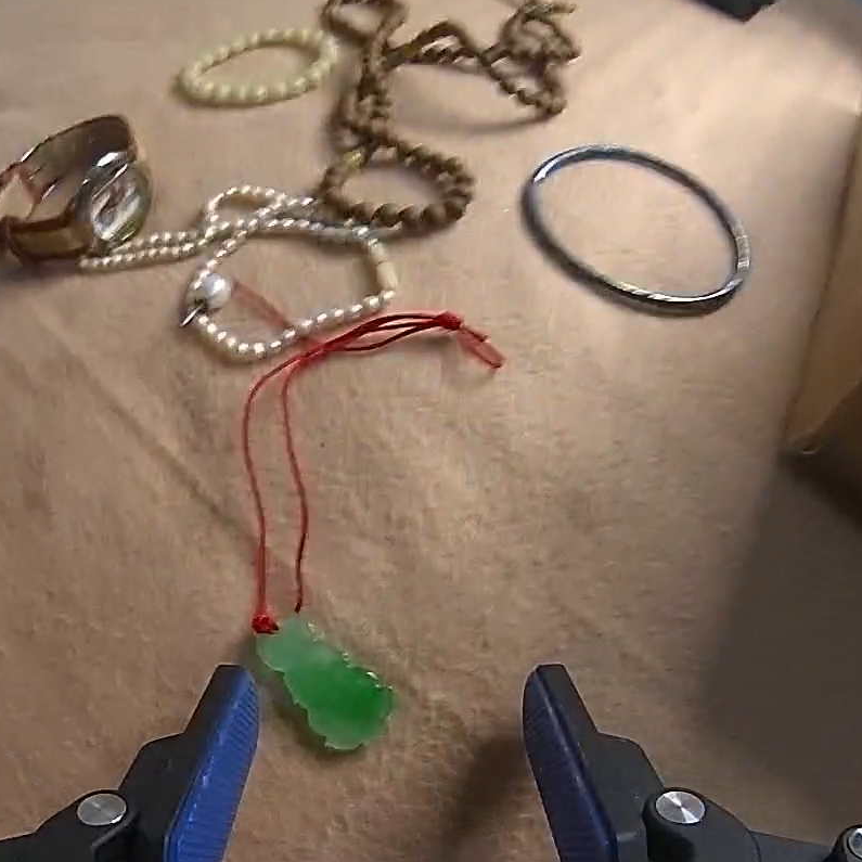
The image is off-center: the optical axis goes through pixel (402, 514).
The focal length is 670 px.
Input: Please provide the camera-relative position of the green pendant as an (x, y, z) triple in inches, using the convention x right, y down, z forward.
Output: -0.3, 1.5, 5.0
